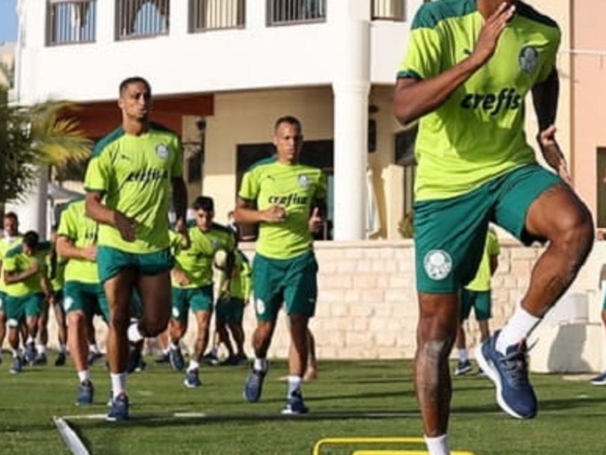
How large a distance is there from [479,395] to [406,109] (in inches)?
298

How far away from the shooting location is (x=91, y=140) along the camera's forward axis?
33936mm

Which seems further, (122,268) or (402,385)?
(402,385)

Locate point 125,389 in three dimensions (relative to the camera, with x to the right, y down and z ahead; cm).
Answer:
(-110, 101, 997)

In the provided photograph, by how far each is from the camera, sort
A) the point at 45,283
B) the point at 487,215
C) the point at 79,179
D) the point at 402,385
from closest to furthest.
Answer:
the point at 487,215
the point at 402,385
the point at 45,283
the point at 79,179

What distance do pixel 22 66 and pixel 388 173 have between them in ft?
25.9

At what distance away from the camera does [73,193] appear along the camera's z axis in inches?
1511

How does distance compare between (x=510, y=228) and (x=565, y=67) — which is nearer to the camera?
(x=510, y=228)

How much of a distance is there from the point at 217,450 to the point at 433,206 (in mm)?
2336

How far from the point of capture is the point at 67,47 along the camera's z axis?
32.4m

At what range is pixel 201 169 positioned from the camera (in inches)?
1404

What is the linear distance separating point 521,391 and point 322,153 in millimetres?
28299

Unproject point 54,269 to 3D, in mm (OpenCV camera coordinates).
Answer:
(-3094, 527, 19933)

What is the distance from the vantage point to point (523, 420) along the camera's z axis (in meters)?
10.0

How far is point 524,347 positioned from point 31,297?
1459 centimetres

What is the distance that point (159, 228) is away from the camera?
10.0m

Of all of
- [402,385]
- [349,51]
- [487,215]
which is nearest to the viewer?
[487,215]

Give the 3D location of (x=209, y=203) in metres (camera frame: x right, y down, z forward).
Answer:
(-1.08, -0.28, 18.60)

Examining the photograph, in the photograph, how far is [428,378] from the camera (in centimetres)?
598

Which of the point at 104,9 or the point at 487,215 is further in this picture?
the point at 104,9

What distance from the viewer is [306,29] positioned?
30.7m

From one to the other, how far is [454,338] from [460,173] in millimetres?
621

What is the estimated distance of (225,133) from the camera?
3497 cm
